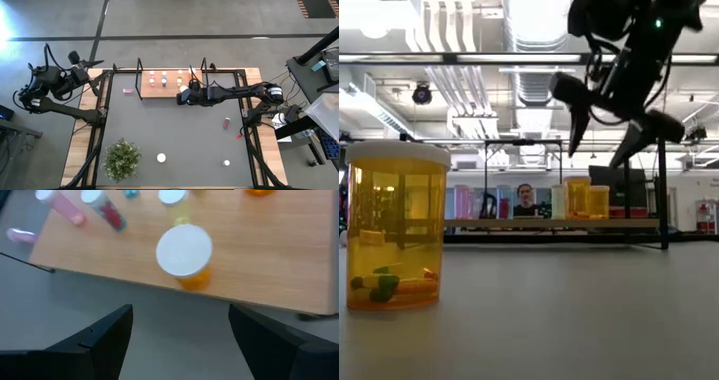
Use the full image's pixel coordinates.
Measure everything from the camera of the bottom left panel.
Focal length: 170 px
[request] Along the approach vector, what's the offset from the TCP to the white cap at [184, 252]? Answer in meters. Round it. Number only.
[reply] 0.04
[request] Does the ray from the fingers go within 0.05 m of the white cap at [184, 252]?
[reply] Yes.
